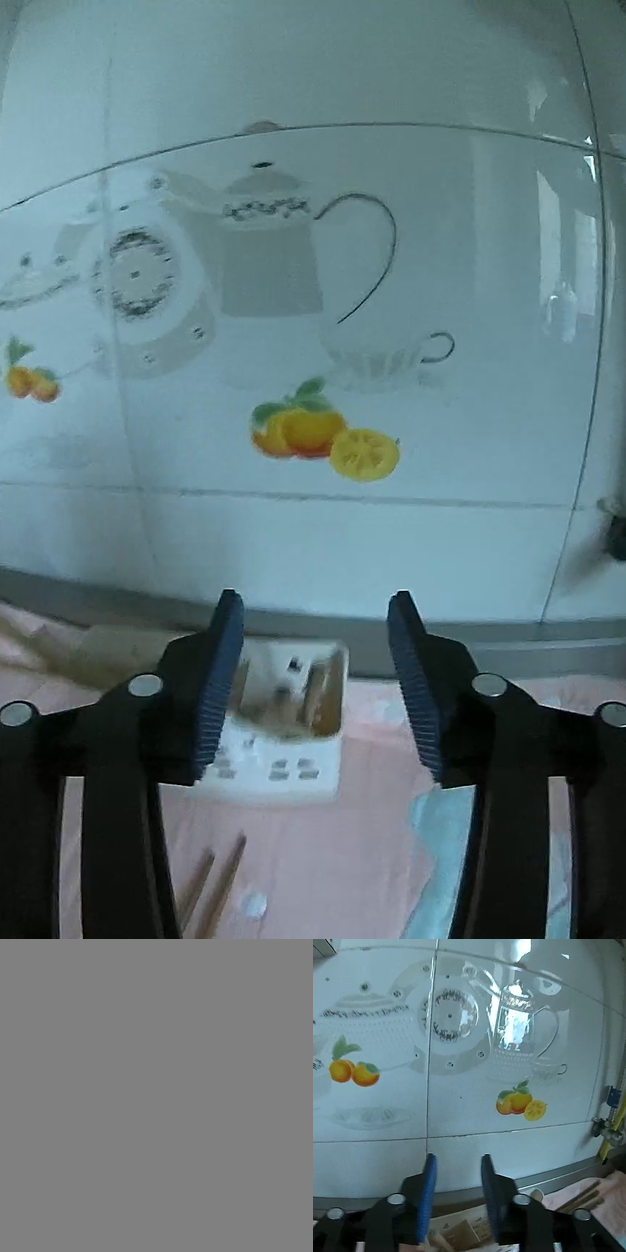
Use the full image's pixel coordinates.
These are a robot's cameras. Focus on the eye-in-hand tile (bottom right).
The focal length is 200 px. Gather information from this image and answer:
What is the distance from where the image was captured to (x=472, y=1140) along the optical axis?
12.05 inches

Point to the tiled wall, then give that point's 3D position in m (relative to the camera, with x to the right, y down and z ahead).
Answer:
(456,1060), at (-0.016, -0.045, 0.260)

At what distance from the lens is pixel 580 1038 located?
320 millimetres

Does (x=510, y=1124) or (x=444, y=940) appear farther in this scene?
(x=510, y=1124)

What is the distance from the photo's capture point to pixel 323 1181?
0.792ft

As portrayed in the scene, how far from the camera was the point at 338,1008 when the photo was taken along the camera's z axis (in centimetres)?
18.9

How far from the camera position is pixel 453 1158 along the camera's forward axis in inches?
12.01

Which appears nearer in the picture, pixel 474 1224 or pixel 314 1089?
pixel 314 1089

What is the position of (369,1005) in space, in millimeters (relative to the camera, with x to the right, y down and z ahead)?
(-114, -107, 202)

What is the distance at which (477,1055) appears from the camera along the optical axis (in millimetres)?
267

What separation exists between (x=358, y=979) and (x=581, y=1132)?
0.483 metres

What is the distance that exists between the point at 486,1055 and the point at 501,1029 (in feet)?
0.138

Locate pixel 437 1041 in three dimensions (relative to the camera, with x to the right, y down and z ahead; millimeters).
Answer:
(-39, -66, 244)

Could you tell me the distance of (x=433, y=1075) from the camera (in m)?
0.256

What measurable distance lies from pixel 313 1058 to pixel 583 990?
0.433 m

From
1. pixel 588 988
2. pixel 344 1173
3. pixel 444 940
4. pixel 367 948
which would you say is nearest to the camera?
pixel 367 948

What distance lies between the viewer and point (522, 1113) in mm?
323

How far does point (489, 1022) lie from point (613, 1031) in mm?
303
